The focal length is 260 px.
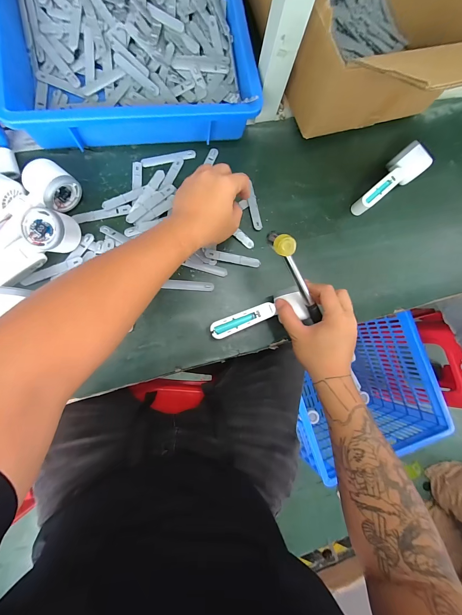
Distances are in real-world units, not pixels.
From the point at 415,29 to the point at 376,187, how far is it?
318 mm

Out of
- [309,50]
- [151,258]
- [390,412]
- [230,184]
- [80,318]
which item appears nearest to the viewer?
[80,318]

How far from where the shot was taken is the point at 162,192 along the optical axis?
431 mm

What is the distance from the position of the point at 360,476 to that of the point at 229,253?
36.0 cm

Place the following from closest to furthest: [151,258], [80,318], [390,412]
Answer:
[80,318] < [151,258] < [390,412]

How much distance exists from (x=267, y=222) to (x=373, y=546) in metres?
0.467

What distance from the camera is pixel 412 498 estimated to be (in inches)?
11.76

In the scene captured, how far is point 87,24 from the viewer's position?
0.422 metres

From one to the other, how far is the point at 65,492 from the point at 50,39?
2.431 ft

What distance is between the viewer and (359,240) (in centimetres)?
47.7

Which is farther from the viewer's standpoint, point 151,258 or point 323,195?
point 323,195

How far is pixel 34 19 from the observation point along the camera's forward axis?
419 mm

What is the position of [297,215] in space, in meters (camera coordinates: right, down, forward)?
(0.122, -0.169, 0.470)

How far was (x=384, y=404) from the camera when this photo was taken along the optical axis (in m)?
1.074

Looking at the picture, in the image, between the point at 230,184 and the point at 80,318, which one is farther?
the point at 230,184

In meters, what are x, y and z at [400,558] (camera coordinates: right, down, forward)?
(0.182, 0.269, 0.277)

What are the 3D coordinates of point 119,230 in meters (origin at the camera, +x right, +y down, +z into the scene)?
(-0.183, -0.126, 0.423)

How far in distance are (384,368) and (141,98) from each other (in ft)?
3.734

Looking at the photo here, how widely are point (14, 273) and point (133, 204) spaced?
8.02 inches

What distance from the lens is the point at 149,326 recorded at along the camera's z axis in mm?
414

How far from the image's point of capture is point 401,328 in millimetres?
876

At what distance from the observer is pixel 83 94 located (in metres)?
0.433

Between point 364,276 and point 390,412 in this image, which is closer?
point 364,276
